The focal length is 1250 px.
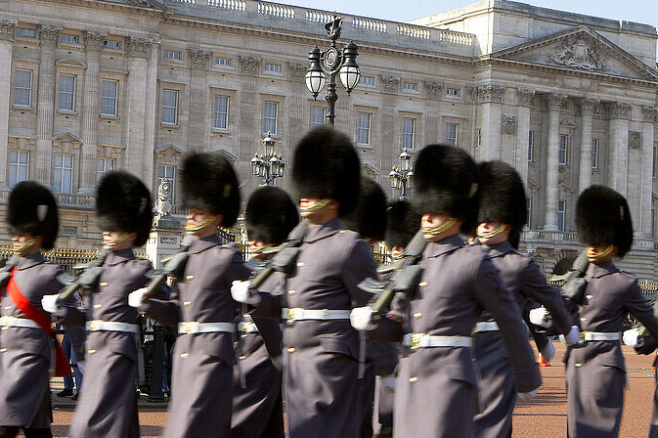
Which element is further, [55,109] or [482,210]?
[55,109]

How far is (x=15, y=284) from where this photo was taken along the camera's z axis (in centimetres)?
745

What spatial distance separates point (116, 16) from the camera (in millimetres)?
48220

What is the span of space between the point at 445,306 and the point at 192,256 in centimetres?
166

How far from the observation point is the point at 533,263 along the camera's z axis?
6900 millimetres

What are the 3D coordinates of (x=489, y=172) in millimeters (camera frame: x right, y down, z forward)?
(944, -273, 7372)

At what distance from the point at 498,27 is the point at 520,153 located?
5760 millimetres

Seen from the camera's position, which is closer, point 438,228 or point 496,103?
point 438,228

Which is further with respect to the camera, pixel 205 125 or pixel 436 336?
pixel 205 125

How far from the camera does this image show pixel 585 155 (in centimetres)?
5882

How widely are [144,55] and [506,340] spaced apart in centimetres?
4462

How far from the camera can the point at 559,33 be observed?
189 ft

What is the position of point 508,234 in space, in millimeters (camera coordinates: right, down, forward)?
(1053, 88, 7314)

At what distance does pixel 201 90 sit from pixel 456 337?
46.3 metres

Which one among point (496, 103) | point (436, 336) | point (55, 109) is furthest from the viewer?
point (496, 103)

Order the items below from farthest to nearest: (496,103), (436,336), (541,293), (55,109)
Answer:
(496,103)
(55,109)
(541,293)
(436,336)

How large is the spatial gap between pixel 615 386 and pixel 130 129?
42.9 meters

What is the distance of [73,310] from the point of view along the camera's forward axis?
7156mm

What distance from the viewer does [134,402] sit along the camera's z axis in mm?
6784

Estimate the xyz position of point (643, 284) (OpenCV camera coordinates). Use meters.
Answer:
(12.12, 2.54, 47.91)

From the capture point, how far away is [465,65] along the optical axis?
57.0 meters

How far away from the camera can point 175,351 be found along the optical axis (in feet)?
21.8

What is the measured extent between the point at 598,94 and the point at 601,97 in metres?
0.20
